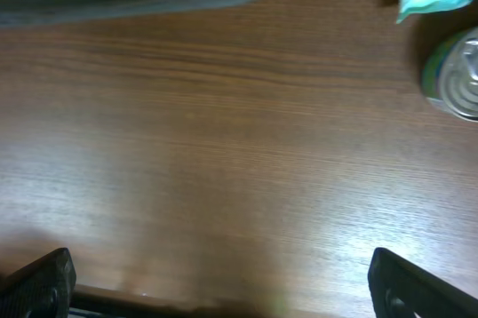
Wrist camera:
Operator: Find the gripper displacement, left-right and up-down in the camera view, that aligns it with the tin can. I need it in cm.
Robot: Right by 19 centimeters / up by 3 centimeters
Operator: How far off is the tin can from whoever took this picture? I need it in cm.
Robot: 23 centimeters
